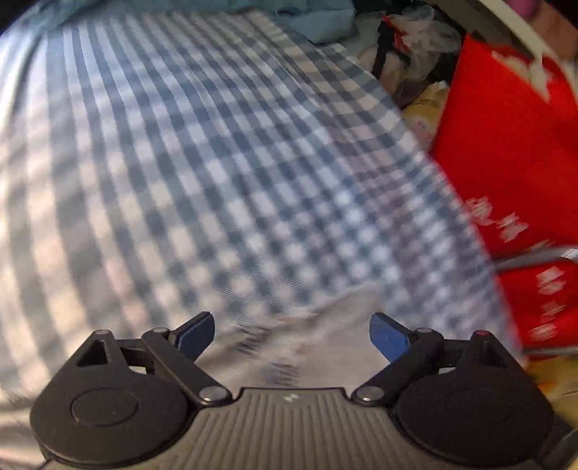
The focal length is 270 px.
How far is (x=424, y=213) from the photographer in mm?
331

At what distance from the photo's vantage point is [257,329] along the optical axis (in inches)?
8.20

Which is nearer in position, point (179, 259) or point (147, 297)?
point (147, 297)

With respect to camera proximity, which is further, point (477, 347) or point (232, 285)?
point (232, 285)

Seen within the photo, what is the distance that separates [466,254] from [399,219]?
0.133 meters

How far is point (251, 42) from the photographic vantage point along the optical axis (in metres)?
0.339

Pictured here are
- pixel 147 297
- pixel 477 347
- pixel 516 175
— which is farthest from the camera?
pixel 516 175

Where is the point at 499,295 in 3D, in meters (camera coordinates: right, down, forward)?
(0.337, 0.073, 0.337)

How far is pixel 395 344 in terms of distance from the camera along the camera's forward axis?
0.103 metres

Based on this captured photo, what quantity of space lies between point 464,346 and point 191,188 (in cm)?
23.0

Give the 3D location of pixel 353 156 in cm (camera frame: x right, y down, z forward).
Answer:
(7.6, -11.8, 31.3)

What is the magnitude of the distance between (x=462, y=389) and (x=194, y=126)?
0.963ft

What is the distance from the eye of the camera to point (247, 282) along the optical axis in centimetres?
21.8

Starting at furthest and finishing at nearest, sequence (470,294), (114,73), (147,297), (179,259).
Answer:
(470,294), (114,73), (179,259), (147,297)

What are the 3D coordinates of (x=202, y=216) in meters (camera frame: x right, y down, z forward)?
(-0.077, -0.029, 0.219)

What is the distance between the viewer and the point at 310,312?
23.3 centimetres

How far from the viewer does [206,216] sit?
0.221 m

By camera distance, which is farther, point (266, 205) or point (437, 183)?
point (437, 183)

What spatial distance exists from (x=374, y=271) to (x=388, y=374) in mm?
209

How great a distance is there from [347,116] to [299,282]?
0.265 meters

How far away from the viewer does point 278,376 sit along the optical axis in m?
0.201

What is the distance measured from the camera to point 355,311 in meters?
0.248

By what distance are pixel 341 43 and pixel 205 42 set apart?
11.59 inches
